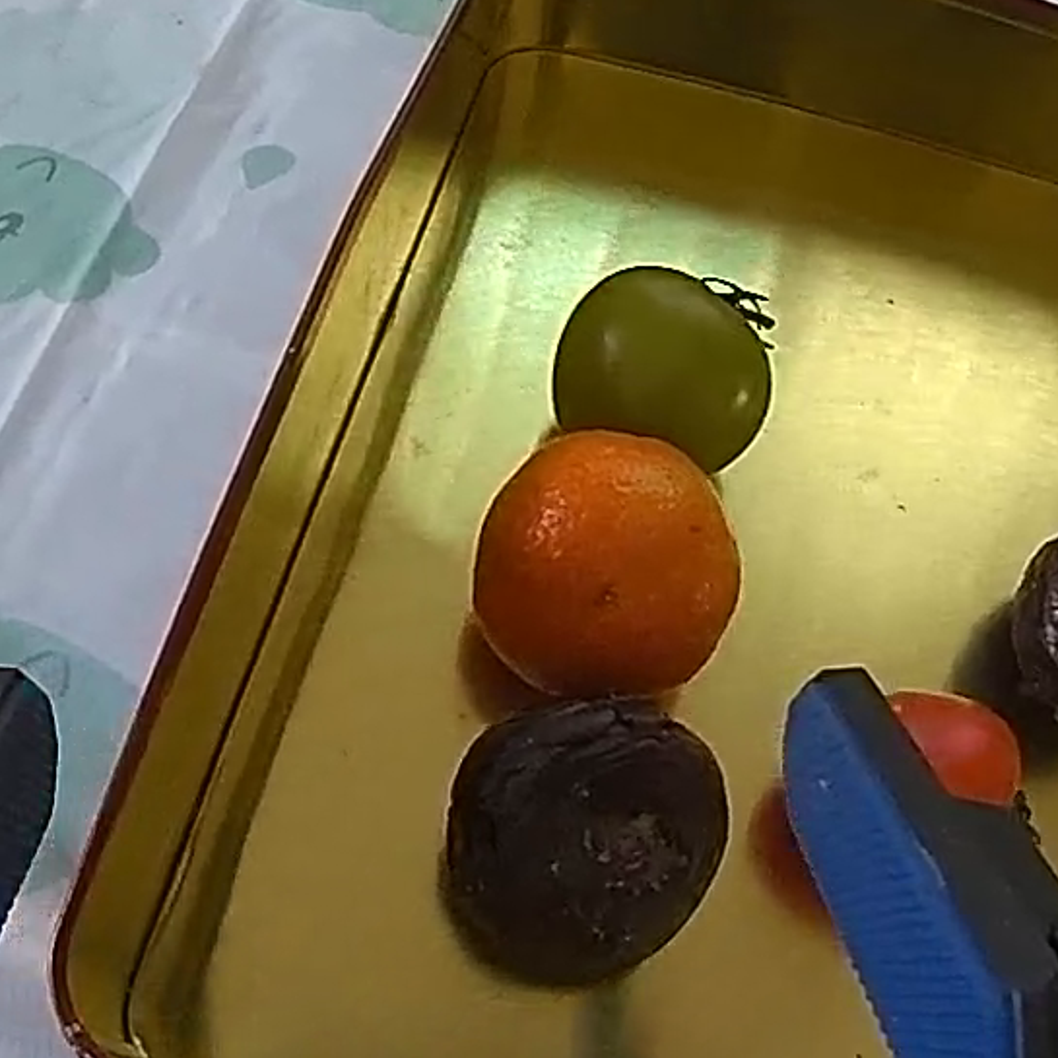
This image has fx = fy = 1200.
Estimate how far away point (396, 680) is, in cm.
18.7
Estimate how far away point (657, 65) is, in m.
0.270
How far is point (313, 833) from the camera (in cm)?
17.2
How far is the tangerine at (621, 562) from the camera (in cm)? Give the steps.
Real span ≈ 3.9 cm
Opposite edges: (474, 562), (738, 562)
Span in pixels = 738 − 474 = 264 px
Depth = focal length × real span ÷ span in pixels = 1200 × 3.9 ÷ 264 = 17.7 cm
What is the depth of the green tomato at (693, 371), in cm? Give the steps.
Real span ≈ 3.6 cm
Opposite edges: (563, 332), (770, 394)
Span in pixels = √((770 − 563)² + (394 − 332)²) = 216 px
Depth = focal length × real span ÷ span in pixels = 1200 × 3.6 ÷ 216 = 20.0 cm
